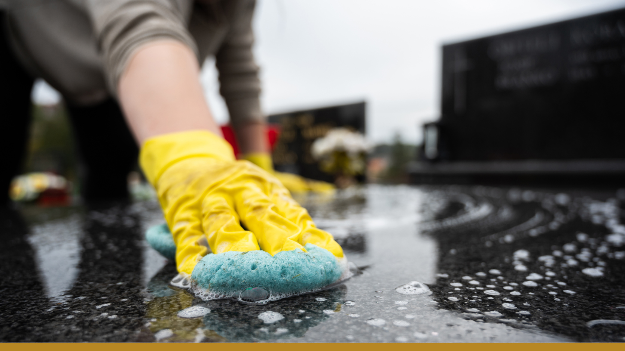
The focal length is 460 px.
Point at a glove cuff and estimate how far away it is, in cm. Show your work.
Position in the image: (181, 150)
Opposite edges: (139, 159), (226, 142)
Size in pixels = sqrt((226 - 139)^2 + (159 - 142)^2) = 89 px
Actual size ≈ 9.2 cm
Depth = focal length * actual size / size in pixels = 460 * 9.2 / 89 = 47.6 cm
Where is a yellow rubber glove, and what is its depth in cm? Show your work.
Position in the image: (223, 200)
Opposite edges: (139, 157), (342, 256)
Size in pixels = sqrt((342 - 139)^2 + (256 - 157)^2) = 226 px
Actual size ≈ 20.5 cm
Depth = focal length * actual size / size in pixels = 460 * 20.5 / 226 = 41.7 cm
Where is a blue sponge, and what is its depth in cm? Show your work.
Position in the image: (256, 271)
Opposite edges: (149, 243), (350, 277)
Size in pixels = sqrt((350 - 149)^2 + (277 - 243)^2) = 204 px
Actual size ≈ 14.5 cm
Depth = focal length * actual size / size in pixels = 460 * 14.5 / 204 = 32.7 cm
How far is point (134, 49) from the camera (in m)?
0.499
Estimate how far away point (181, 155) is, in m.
0.458
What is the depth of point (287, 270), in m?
0.324
